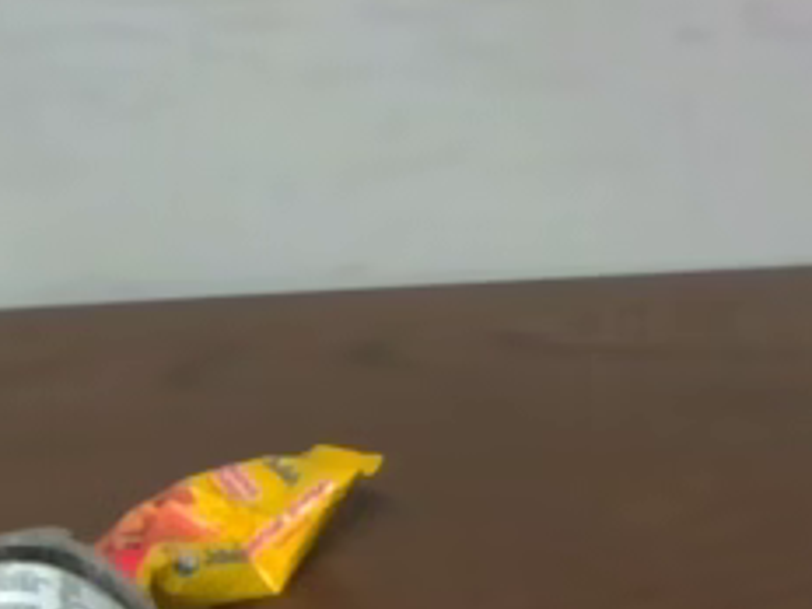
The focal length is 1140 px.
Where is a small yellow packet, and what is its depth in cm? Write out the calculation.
Pixel: (215, 540)
Edges: (229, 465), (262, 597)
Size in pixels = √((262 − 229)² + (597 − 465)²) = 136 px
Physical size ≈ 4.9 cm
Depth = focal length × physical size ÷ size in pixels = 1140 × 4.9 ÷ 136 = 41.1 cm
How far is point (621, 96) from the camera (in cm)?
56.9
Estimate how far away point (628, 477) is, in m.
0.450
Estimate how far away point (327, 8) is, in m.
0.536
